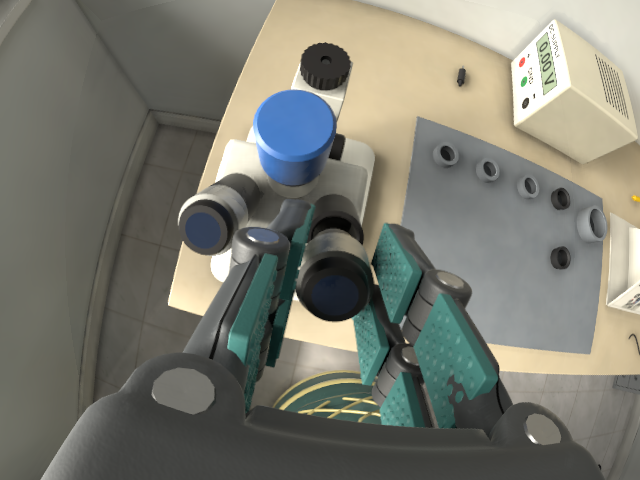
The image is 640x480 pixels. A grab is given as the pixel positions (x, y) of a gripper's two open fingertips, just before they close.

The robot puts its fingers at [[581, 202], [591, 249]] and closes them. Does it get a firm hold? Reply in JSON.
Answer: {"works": true}

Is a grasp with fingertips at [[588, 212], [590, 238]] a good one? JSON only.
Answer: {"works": false, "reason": "too_narrow"}

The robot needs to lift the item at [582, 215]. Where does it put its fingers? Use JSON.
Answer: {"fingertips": [[583, 202], [593, 248]]}

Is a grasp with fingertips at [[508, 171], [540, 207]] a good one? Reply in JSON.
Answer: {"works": true}

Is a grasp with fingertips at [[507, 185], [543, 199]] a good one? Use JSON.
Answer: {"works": true}

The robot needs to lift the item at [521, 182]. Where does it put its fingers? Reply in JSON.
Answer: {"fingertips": [[518, 170], [533, 205]]}

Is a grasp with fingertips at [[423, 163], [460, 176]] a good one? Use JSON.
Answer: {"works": false, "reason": "slips"}

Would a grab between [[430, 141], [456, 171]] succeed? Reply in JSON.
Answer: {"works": true}

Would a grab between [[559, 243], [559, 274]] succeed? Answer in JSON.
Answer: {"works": true}

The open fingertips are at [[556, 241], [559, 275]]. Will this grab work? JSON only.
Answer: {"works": true}

